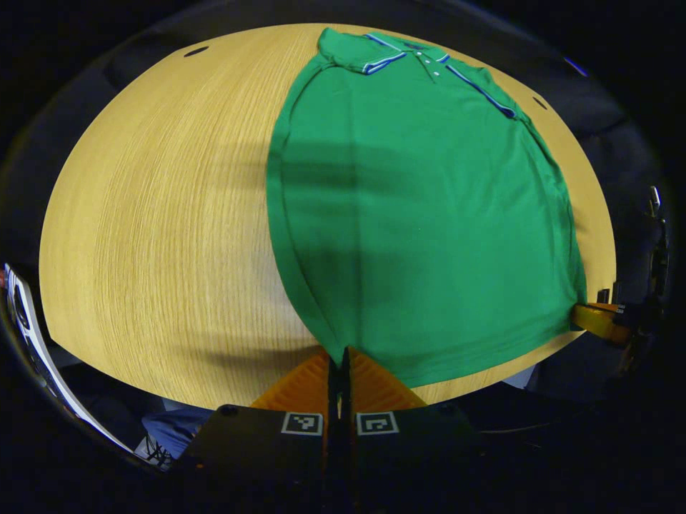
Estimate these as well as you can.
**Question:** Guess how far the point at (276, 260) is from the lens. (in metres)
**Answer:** 0.145 metres

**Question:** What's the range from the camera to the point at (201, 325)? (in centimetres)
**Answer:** 13.2 centimetres

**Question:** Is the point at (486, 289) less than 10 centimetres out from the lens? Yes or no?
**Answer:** No

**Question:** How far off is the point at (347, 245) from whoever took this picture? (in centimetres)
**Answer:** 15.2 centimetres

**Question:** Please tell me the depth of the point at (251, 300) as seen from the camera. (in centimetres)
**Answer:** 14.1 centimetres

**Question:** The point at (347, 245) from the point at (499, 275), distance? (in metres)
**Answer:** 0.140 metres

